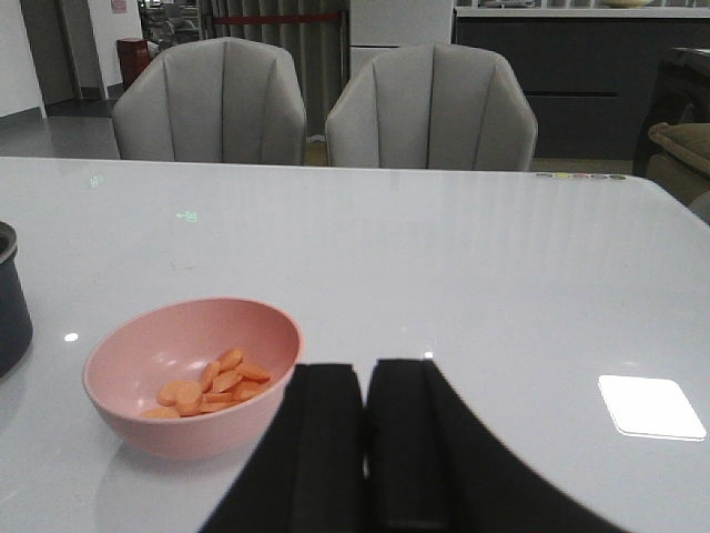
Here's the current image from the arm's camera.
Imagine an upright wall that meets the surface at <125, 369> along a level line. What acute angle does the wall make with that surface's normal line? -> 75 deg
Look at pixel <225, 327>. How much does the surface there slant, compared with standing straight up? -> 23 deg
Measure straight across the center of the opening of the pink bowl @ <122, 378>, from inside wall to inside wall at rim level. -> 4.9 inches
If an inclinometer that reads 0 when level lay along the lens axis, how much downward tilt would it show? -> 27 deg
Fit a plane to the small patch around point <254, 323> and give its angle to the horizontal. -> 72 deg
